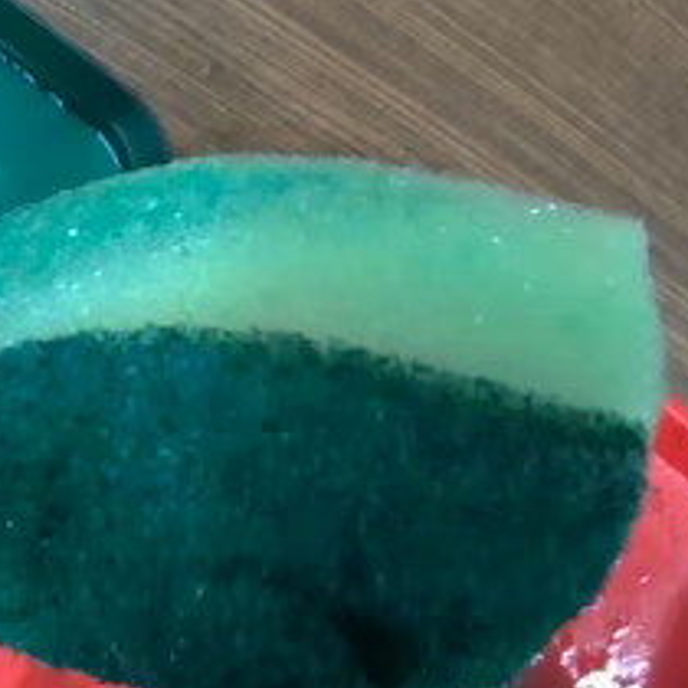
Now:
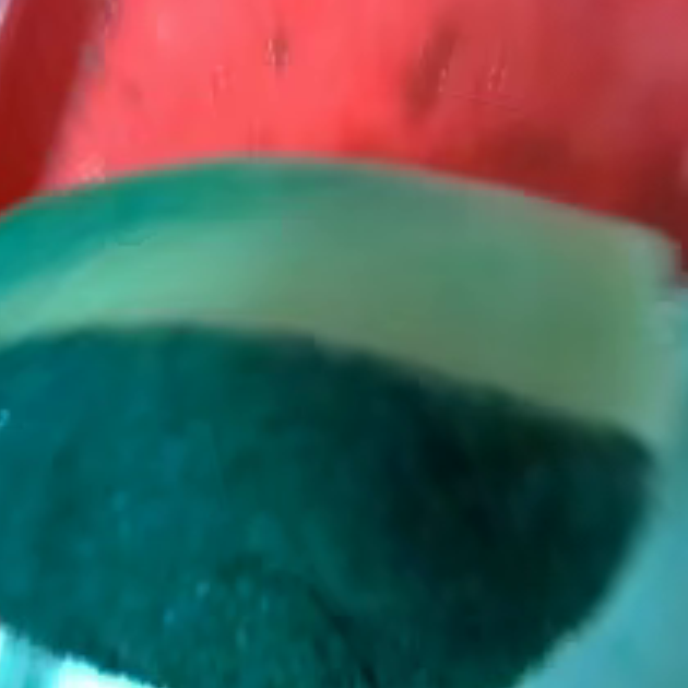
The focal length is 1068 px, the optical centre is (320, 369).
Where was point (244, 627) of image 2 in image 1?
moved
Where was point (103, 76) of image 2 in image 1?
hidden
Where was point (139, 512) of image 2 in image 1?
moved
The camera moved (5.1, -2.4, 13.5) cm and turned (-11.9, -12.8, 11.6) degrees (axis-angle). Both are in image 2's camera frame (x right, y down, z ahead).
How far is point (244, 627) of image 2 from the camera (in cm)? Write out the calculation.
Same point in image 1: it moved, so can't triangulate
Depth ≈ 7.8 cm
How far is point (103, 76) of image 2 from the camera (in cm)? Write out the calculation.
Same point in image 1: hidden, so can't triangulate
Depth ≈ 15.3 cm
